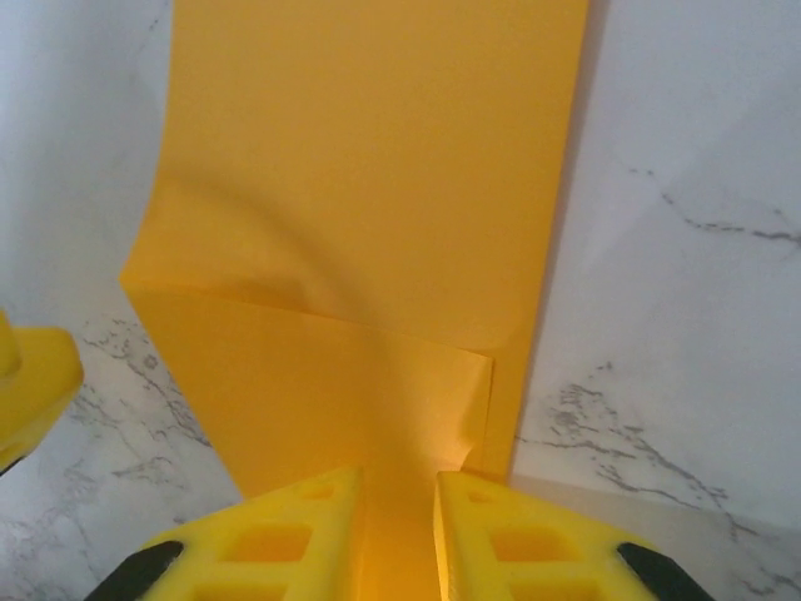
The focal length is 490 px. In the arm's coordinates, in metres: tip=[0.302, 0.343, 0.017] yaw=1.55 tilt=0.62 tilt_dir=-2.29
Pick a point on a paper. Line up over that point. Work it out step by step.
Paper: pixel (377, 188)
Spot straight below the gripper: (413, 487)
Offset right in the picture ≈ -0.007 m
Offset up in the picture ≈ 0.058 m
Picture right, in the arm's axes = (cos(yaw), sin(yaw)) = (cos(1.55), sin(1.55)) = (0.021, 1.000)
Picture up, in the arm's axes = (-sin(yaw), cos(yaw)) = (-1.000, 0.021)
Move = offset right * picture right + offset up * picture up = -0.007 * (0.021, 1.000) + 0.058 * (-1.000, 0.021) = (-0.058, -0.006) m
Goal = tip + move = (0.302, 0.343) + (-0.058, -0.006) = (0.244, 0.337) m
Distance to move = sqrt((-0.058)^2 + (-0.006)^2) = 0.058 m
Lined up already (within 0.02 m)? 0.058 >= 0.02, so no
